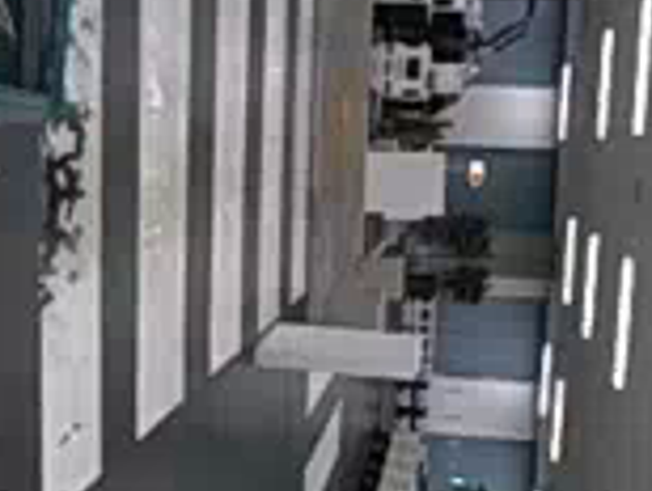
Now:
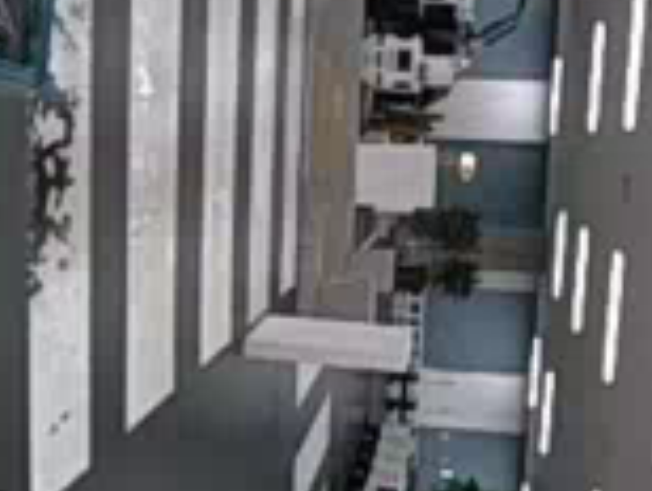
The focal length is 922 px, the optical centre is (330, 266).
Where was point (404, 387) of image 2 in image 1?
[414, 395]
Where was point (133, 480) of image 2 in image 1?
[144, 488]
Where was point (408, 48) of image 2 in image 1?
[417, 56]
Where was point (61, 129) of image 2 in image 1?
[72, 141]
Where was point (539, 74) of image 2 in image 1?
[548, 80]
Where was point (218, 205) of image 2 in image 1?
[227, 214]
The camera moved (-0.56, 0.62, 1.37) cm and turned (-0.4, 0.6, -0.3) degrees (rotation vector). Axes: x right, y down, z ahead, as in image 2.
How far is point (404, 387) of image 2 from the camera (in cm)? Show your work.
Match in image 1: (414, 395)
Lens distortion: small
Without the rotation = (414, 395) rotated by (0.4, -0.6, 0.3) degrees = (404, 389)
Parallax in y = 389 - 387 = 2 px, too small to triangulate
Depth by eye ≈ 1422.7 cm
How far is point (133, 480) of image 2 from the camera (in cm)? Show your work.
Match in image 1: (144, 488)
Lens distortion: small
Without the rotation = (144, 488) rotated by (0.4, -0.6, 0.3) degrees = (133, 481)
Parallax in y = 481 - 480 = 1 px, too small to triangulate
Depth by eye ≈ 334.7 cm
